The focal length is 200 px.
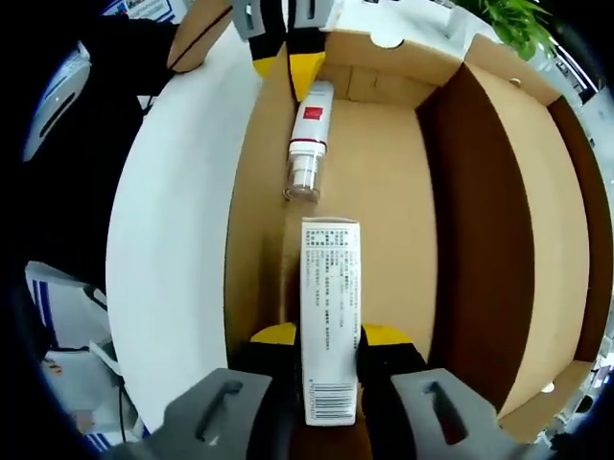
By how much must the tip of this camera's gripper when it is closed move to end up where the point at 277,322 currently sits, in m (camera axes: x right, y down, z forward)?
(-0.043, 0.011, 0.013)

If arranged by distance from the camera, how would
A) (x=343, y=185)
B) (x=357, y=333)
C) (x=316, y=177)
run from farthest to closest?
(x=343, y=185) → (x=316, y=177) → (x=357, y=333)

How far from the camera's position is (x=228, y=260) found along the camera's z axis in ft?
0.227

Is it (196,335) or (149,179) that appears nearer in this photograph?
(196,335)

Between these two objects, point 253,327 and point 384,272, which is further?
point 384,272

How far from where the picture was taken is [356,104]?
18.3cm

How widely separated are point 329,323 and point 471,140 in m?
0.176

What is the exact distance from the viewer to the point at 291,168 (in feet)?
0.467

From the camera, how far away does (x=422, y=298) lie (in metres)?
0.151

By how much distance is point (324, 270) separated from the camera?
0.286 ft

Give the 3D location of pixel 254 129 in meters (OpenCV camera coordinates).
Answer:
(-0.031, -0.049, 0.082)

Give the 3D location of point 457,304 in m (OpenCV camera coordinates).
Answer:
(0.119, 0.061, 0.139)

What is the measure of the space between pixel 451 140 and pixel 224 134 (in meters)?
0.228

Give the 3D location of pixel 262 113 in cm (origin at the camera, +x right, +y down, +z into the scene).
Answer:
(-2.9, -6.2, 8.7)

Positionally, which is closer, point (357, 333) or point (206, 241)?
point (357, 333)

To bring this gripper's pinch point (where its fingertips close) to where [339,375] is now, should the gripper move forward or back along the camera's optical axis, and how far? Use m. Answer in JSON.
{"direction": "back", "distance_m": 0.048}

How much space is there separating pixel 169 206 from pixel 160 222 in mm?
20

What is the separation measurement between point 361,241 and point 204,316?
151 mm

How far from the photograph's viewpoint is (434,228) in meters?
0.161

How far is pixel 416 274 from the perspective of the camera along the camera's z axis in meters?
0.154

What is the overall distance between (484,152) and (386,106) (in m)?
0.120

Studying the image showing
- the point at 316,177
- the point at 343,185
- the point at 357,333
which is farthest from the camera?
the point at 343,185

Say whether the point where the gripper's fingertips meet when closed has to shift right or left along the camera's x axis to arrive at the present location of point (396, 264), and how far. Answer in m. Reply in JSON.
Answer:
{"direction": "right", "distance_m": 0.051}

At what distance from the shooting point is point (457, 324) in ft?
0.438

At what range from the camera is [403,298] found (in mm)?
151

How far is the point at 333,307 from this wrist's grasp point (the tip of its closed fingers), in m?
0.048

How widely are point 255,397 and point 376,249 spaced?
0.445 ft
